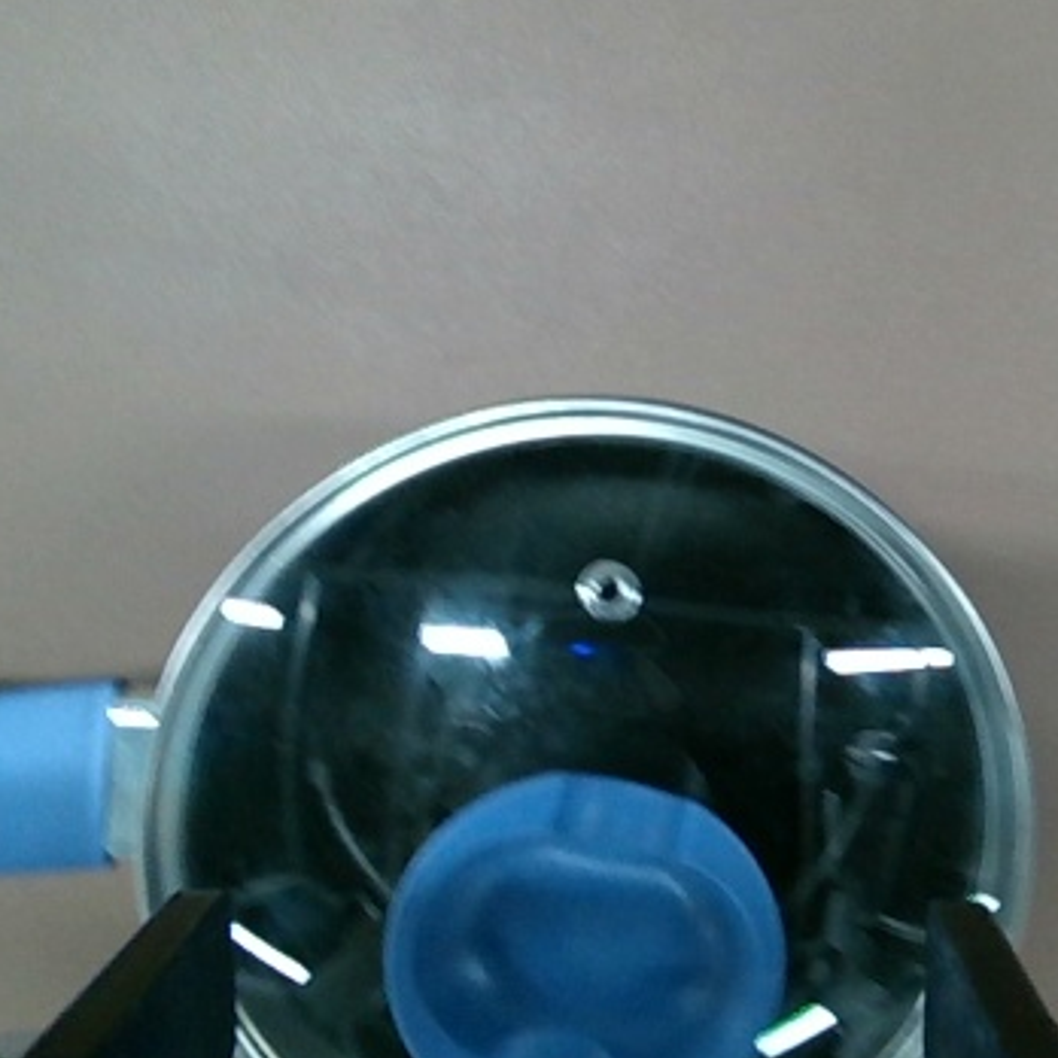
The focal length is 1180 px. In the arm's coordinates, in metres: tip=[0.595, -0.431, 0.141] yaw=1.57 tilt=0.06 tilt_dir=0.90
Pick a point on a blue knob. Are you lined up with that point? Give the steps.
Blue knob: at (579, 956)
Going straight down, the gripper lands at: (584, 877)
Error right in the image ≈ -0.001 m
Error up in the image ≈ -0.013 m
Image right, in the arm's axes = (cos(yaw), sin(yaw)) = (cos(1.57), sin(1.57)) = (0.001, 1.000)
Image up, in the arm's axes = (-sin(yaw), cos(yaw)) = (-1.000, 0.001)
Move = error right × image right + error up × image up = -0.001 × (0.001, 1.000) + (-0.013) × (-1.000, 0.001) = (0.013, -0.001) m
Goal = tip + move = (0.595, -0.431) + (0.013, -0.001) = (0.608, -0.432) m
Length of the move = √(0.013² + (-0.001)²) = 0.013 m
Lined up (within 0.02 m)? 0.013 < 0.02, so yes
